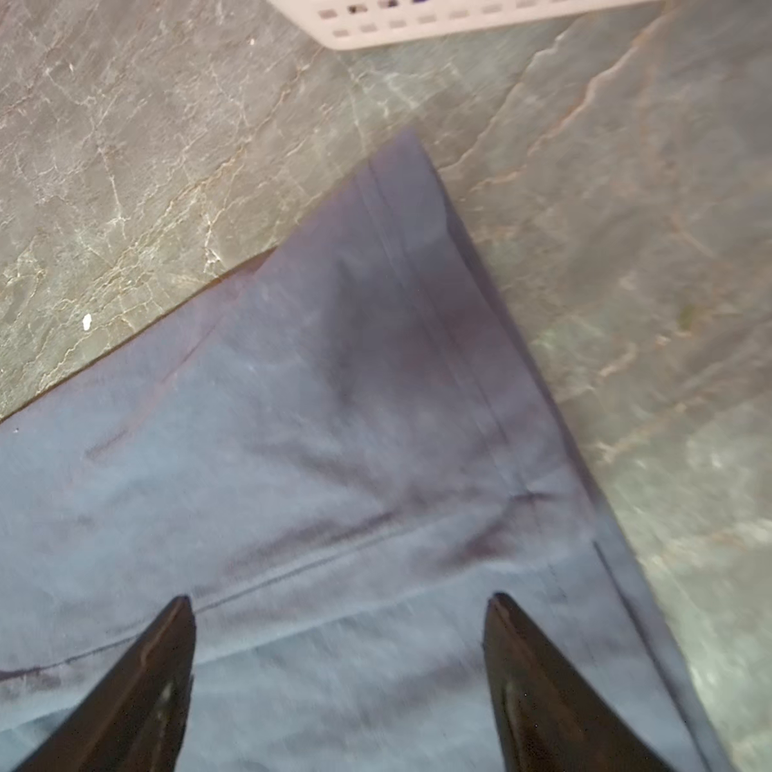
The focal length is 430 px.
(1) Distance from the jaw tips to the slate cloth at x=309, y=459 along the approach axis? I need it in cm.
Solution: I'd say 8.4 cm.
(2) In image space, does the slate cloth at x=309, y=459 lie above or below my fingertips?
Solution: In the image, the slate cloth at x=309, y=459 is above the fingertips.
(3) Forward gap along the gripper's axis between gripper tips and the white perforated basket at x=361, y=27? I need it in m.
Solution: 0.132 m in the pointing direction.
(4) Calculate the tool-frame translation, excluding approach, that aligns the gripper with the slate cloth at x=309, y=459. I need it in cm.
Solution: The gripper should go 0.8 cm to the left and 2.2 cm down.
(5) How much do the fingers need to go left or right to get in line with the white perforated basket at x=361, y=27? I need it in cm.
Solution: Should be 1.3 cm to the right.
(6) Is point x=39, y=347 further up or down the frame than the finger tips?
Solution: Point x=39, y=347 is further up in the frame.
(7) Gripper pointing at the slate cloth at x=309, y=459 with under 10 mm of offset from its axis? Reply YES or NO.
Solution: NO
